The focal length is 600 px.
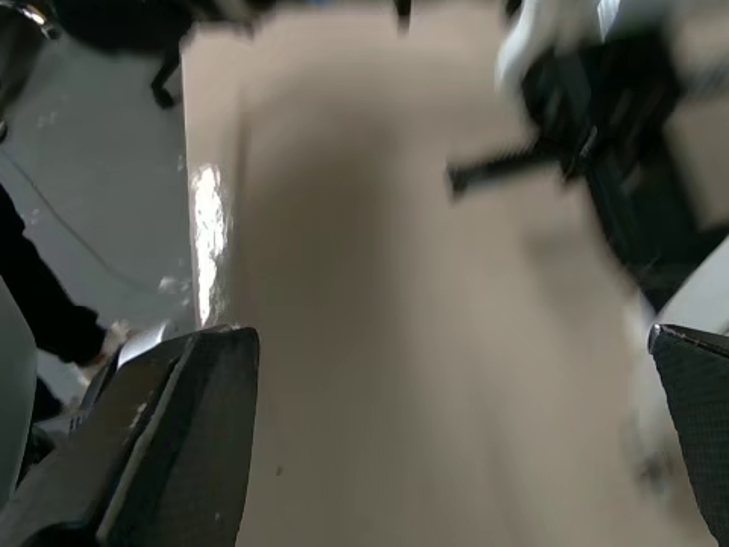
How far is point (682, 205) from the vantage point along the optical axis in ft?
0.606

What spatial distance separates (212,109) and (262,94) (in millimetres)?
33

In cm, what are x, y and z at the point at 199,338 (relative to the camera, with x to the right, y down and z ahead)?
(-2.3, 0.9, 8.2)

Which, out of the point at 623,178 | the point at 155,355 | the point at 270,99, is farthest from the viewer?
the point at 270,99

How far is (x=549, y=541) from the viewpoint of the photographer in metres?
0.175

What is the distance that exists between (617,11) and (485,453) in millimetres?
142

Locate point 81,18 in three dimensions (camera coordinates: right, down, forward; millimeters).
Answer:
(-132, -119, 285)

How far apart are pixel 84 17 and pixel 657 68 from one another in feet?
0.826

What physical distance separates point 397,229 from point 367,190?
34mm

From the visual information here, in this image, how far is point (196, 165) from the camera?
346mm

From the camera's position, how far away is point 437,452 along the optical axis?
0.668ft

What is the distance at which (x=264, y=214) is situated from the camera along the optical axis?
306mm

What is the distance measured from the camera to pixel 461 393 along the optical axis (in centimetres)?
21.5

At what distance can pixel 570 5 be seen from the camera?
0.180 m

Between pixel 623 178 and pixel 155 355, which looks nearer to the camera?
pixel 155 355

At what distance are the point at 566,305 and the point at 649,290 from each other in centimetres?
4.5

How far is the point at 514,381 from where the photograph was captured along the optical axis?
0.694 feet

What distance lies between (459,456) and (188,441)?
150 millimetres

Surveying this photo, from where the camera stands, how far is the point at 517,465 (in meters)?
0.192

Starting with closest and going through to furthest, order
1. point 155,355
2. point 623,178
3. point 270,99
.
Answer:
1. point 155,355
2. point 623,178
3. point 270,99

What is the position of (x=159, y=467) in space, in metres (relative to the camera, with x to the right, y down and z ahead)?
(-0.021, 0.020, 0.061)

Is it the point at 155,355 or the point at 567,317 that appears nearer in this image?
the point at 155,355
